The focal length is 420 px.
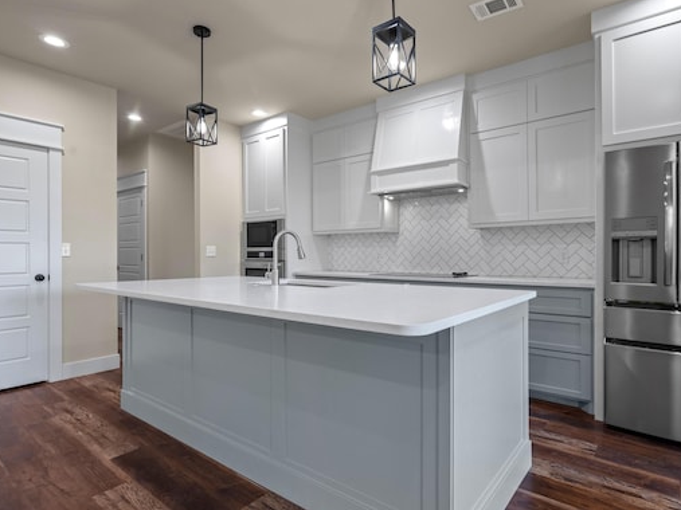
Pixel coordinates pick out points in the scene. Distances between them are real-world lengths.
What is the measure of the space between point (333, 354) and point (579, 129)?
8.83ft

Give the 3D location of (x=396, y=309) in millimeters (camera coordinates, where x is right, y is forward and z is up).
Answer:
(193, 1415, -184)

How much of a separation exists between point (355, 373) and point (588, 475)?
1.38 meters

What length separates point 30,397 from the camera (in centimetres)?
330

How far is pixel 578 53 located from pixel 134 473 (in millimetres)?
3977

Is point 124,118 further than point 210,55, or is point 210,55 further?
point 124,118

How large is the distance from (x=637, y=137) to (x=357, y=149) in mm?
2636

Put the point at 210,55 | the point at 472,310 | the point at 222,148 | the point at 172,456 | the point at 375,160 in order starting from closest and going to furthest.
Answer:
1. the point at 472,310
2. the point at 172,456
3. the point at 210,55
4. the point at 375,160
5. the point at 222,148

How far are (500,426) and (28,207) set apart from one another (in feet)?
12.7

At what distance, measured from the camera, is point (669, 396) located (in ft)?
7.73

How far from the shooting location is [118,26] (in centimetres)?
295

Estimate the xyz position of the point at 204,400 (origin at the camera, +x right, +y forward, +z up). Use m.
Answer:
(-0.74, 2.32, -0.79)

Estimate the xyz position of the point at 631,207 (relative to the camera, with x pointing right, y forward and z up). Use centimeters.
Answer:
(177, 247, 29)

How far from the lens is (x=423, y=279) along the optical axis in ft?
11.8

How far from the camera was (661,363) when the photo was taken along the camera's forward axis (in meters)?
2.39

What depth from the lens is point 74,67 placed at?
361 centimetres

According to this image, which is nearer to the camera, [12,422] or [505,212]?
[12,422]

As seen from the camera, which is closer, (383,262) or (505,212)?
(505,212)

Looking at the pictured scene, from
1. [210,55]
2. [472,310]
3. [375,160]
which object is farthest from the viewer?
[375,160]

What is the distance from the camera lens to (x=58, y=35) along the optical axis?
10.1 ft

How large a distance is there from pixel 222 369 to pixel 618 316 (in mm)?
2375

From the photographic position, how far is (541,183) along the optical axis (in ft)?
10.8

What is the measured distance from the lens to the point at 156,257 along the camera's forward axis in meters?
5.75
